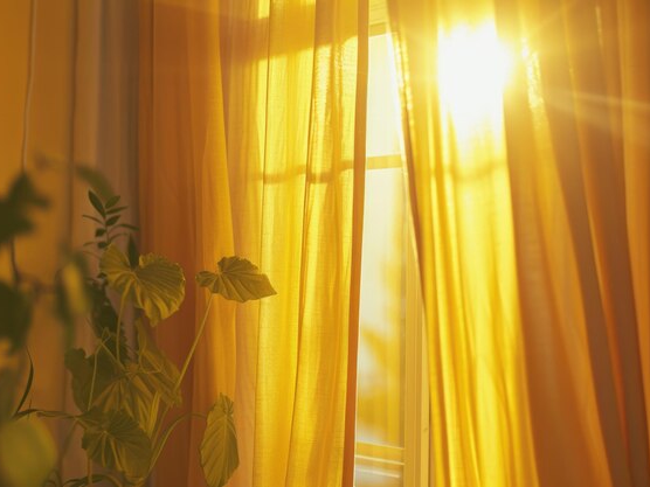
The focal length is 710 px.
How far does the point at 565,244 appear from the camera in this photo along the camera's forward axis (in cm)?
160

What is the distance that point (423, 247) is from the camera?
5.81ft

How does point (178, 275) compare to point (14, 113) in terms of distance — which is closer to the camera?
point (178, 275)

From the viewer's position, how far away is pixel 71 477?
7.42ft

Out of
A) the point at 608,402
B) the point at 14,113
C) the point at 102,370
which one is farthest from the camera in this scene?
the point at 14,113

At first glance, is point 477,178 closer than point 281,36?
Yes

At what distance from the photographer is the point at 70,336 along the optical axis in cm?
232

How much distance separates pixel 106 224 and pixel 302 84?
0.70 metres

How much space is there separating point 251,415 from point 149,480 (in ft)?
1.54

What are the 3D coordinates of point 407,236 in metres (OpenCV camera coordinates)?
(0.25, -0.02, 2.14)

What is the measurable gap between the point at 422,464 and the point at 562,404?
60cm

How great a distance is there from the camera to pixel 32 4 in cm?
241

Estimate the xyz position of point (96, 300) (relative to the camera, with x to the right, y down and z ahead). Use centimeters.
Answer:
(-69, 17, 212)

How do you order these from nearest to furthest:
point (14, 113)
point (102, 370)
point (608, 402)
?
point (608, 402)
point (102, 370)
point (14, 113)

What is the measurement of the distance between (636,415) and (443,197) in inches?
25.6

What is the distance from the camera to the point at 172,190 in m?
2.27

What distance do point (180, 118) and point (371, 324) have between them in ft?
2.94

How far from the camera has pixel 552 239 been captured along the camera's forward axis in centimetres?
161

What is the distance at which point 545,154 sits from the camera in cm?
163

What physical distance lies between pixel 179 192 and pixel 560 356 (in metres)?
1.28

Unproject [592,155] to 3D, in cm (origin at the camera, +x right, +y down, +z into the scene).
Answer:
(59, -19, 158)

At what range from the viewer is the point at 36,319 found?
7.54 feet

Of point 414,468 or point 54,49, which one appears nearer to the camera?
point 414,468
